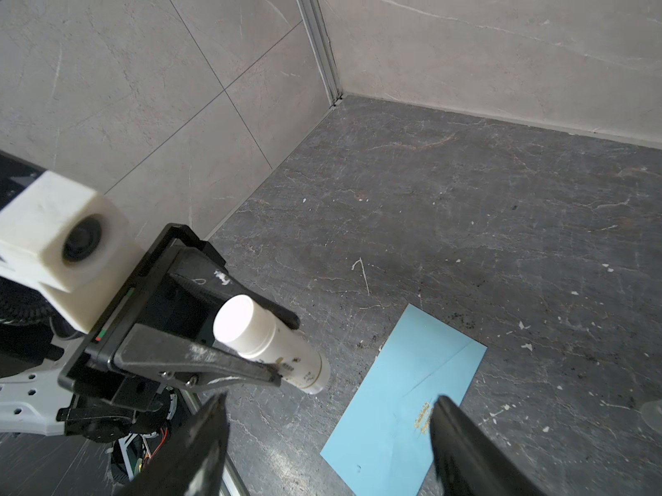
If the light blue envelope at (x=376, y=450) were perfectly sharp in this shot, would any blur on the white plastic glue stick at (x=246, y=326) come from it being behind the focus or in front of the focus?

In front of the focus

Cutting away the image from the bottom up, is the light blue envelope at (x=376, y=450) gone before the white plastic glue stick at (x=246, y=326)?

Yes

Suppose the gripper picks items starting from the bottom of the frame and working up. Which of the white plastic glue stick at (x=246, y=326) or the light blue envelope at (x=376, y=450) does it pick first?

The light blue envelope

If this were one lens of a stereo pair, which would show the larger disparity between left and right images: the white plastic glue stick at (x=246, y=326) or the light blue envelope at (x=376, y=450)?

The white plastic glue stick

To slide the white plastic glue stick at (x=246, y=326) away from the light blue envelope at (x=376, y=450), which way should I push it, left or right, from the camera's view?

Left

